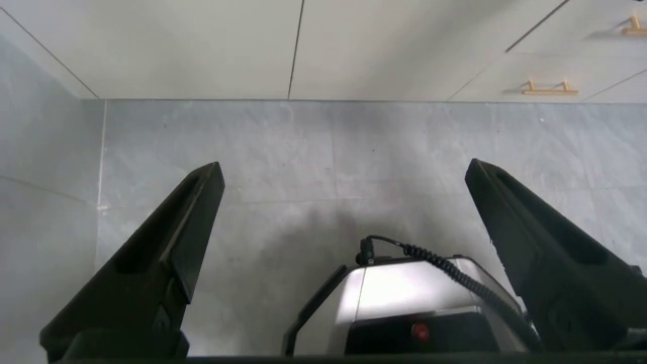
Which one is deeper in the image, pixel (x=178, y=158) or pixel (x=386, y=330)?
=> pixel (x=178, y=158)
Relative to the floor at pixel (x=334, y=152), how far back does pixel (x=594, y=171) sit (centimeters)?
=> 14.7
From the camera, how far is pixel (x=355, y=241) (centimeters)?
=> 80.7
Camera-to-pixel (x=526, y=346) range (centimeters)?
=> 58.5
Pixel (x=613, y=152) to the floor at pixel (x=334, y=152), how far (centimeters)?
=> 90.4
Range to pixel (x=410, y=201) (centimeters)?
=> 85.0
Quick one: depth of pixel (x=613, y=152) (centimeters)?
=> 102.3
